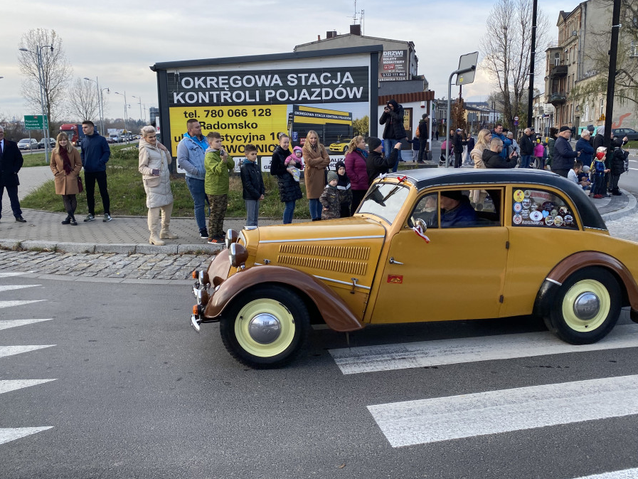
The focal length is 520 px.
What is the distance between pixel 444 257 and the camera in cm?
475

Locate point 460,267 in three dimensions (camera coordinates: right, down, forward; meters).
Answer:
(1.29, 0.25, 4.78)

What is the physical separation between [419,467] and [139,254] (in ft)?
22.9

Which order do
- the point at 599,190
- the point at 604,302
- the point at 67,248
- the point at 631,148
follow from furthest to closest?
1. the point at 631,148
2. the point at 599,190
3. the point at 67,248
4. the point at 604,302

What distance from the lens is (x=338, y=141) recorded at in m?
15.5

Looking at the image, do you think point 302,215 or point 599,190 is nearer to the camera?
point 302,215

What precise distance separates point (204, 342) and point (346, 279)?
160 cm

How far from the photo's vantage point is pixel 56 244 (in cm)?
920

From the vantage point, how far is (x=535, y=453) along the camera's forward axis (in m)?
3.25

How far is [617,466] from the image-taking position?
3.10 metres

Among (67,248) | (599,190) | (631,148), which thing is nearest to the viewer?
(67,248)

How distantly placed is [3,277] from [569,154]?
40.1 ft

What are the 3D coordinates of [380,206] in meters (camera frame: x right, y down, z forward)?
(0.62, -0.34, 5.32)

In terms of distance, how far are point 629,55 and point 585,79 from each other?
42.9ft

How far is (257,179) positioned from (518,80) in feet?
103

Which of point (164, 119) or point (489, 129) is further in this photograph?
point (164, 119)

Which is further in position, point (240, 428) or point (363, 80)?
point (363, 80)

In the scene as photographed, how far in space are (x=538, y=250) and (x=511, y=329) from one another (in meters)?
1.01

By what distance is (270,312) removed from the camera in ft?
14.5

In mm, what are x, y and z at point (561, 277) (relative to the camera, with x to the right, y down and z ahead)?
(2225, 351, 4822)

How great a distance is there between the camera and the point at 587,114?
59.9 m

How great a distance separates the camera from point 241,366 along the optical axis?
4592mm

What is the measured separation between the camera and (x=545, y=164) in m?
18.2
